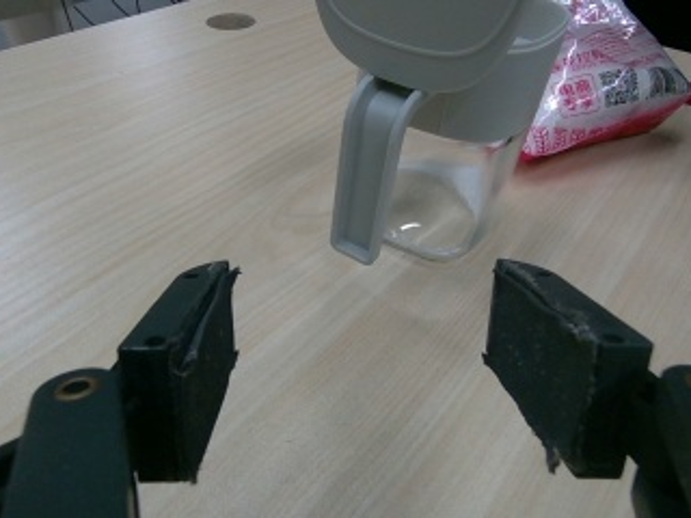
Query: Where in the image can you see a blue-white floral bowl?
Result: blue-white floral bowl not found
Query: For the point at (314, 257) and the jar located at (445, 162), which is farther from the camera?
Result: the jar located at (445, 162)
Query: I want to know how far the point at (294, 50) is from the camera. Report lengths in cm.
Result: 41.3 cm
